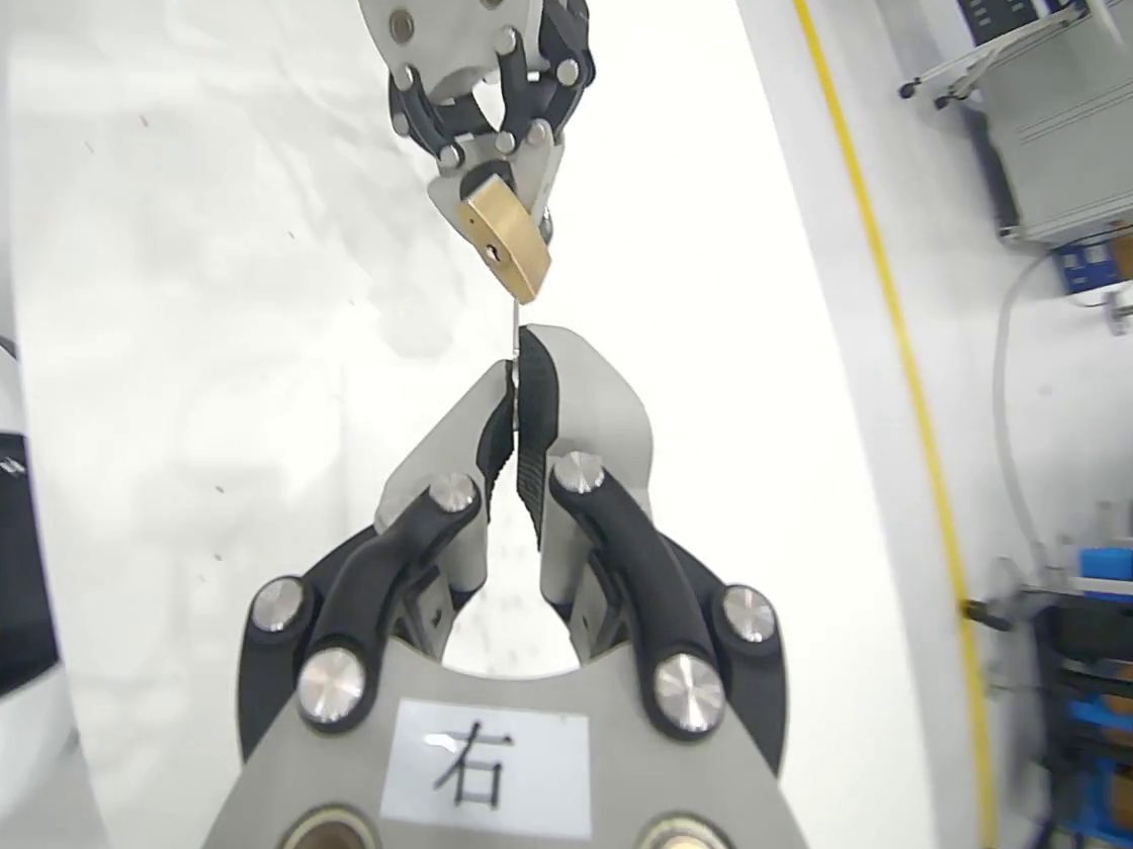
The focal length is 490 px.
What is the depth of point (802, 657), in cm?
37.3
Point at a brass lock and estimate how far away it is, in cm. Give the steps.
Location: (501, 228)
Edge pixels: (475, 191), (541, 286)
Span in pixels = √((541 − 475)² + (286 − 191)²) = 116 px
Real span ≈ 4.5 cm
Depth = focal length × real span / span in pixels = 490 × 4.5 / 116 = 19.0 cm
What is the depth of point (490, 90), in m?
0.35
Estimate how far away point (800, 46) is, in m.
1.97
